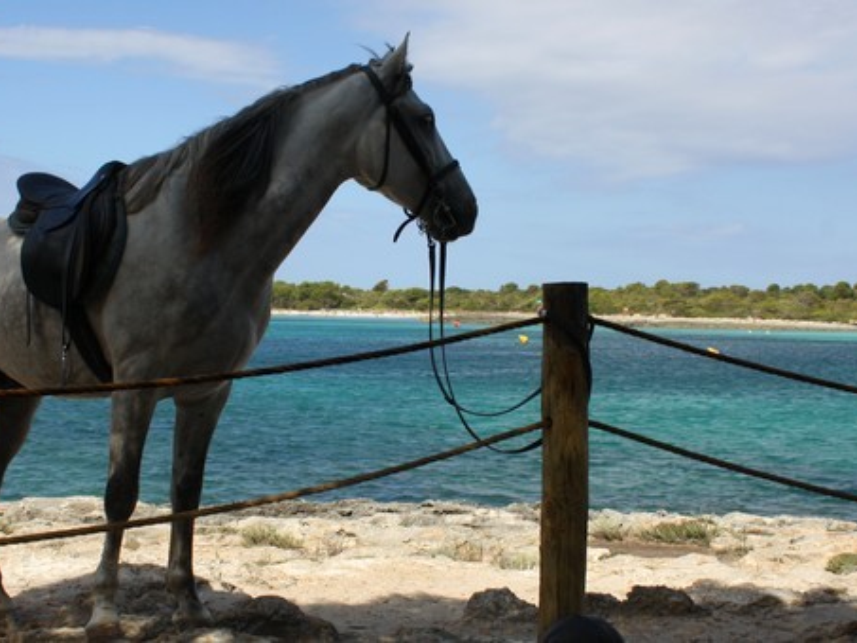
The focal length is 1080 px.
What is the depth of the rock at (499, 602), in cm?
526.2
